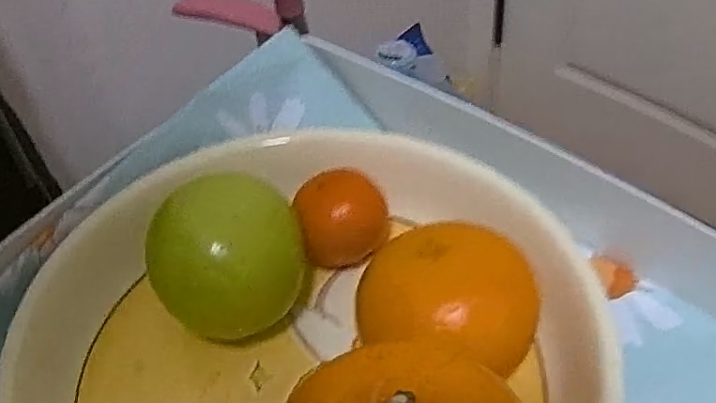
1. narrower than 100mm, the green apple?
yes
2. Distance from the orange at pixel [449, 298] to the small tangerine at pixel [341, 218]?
63mm
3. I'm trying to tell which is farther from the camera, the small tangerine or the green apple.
the small tangerine
